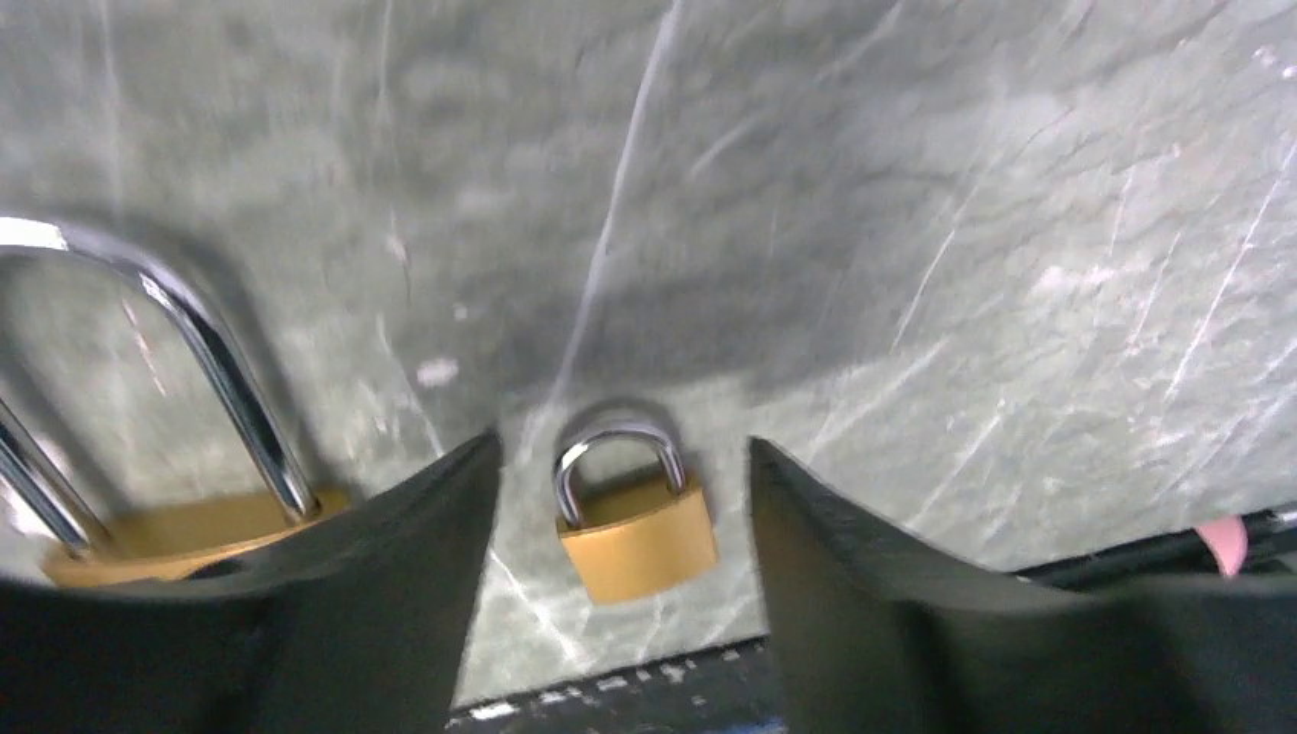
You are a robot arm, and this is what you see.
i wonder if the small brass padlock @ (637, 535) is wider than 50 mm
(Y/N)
N
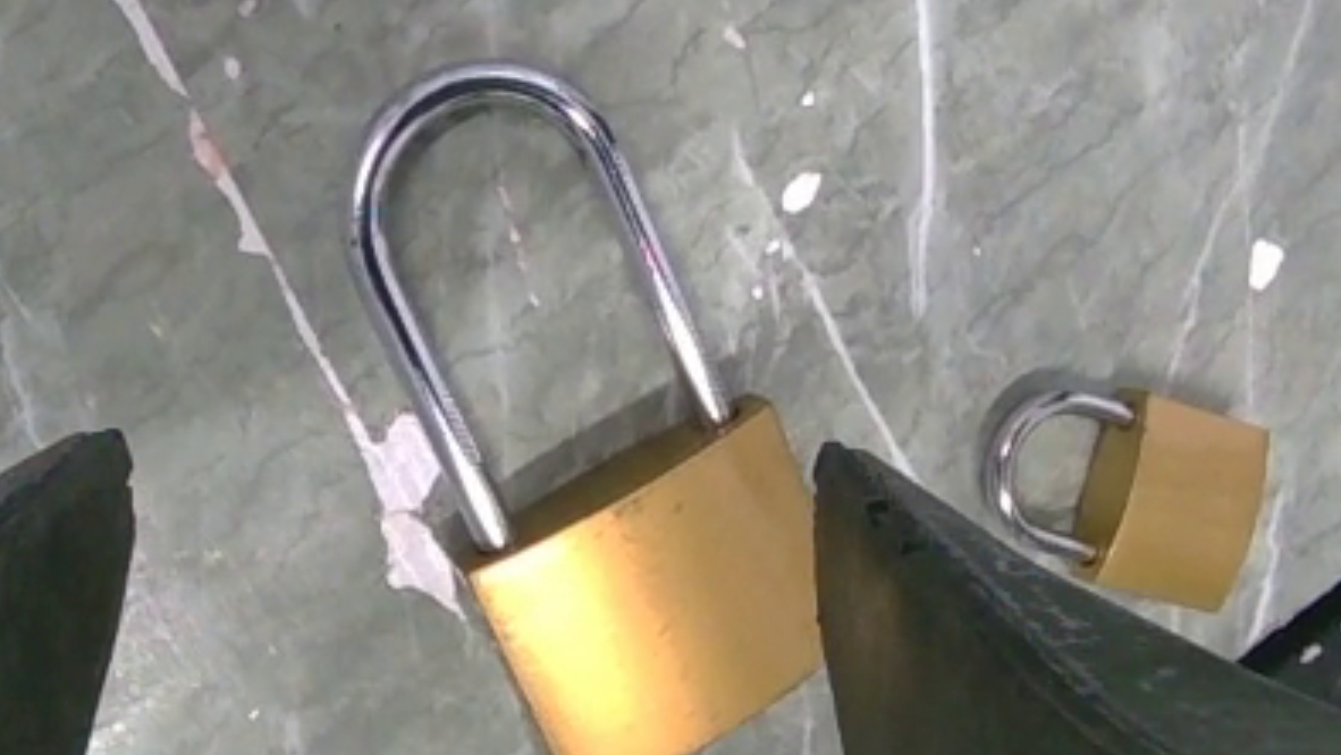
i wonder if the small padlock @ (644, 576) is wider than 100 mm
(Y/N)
N
